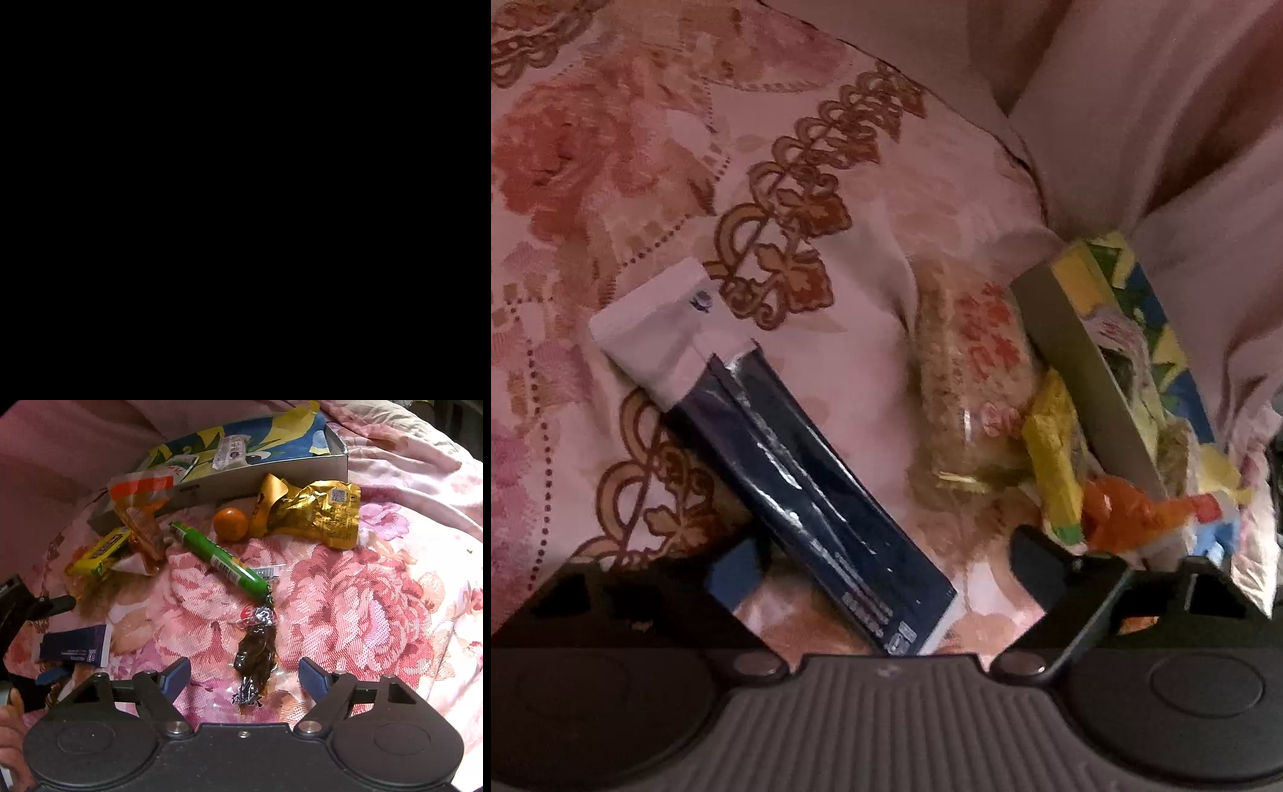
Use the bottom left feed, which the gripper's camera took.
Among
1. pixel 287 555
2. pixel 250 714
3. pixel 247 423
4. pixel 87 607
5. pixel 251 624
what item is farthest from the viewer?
pixel 247 423

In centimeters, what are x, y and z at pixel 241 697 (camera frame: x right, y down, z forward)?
(-0.2, 6.2, 15.0)

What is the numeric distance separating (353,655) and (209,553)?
0.493 feet

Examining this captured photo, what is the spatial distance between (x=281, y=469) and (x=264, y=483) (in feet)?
0.079

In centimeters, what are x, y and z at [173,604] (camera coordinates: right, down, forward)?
(-6.5, -0.3, 20.1)

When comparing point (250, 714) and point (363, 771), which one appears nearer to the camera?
point (363, 771)

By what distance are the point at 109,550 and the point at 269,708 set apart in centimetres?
22.3

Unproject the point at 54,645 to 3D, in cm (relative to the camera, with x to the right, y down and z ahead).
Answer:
(-23.8, 4.6, 20.6)

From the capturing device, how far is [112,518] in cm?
25.8

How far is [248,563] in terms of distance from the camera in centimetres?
20.8

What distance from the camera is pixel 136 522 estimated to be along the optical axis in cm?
19.0

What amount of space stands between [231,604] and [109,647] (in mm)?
133

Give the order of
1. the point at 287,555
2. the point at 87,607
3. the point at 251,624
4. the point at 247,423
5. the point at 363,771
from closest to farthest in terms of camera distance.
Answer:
the point at 363,771 → the point at 251,624 → the point at 287,555 → the point at 87,607 → the point at 247,423

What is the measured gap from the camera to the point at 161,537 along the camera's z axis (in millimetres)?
220

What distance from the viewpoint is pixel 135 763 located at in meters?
0.039

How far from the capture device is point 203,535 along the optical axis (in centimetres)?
21.4

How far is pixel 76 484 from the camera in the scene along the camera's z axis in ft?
1.155

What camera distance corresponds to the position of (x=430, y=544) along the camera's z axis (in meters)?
0.169

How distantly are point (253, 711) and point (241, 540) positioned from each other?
0.158 metres

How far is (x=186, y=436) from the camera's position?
35.9 cm

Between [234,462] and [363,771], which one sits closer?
[363,771]

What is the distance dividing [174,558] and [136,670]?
0.375 ft

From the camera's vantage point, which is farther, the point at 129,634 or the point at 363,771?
the point at 129,634
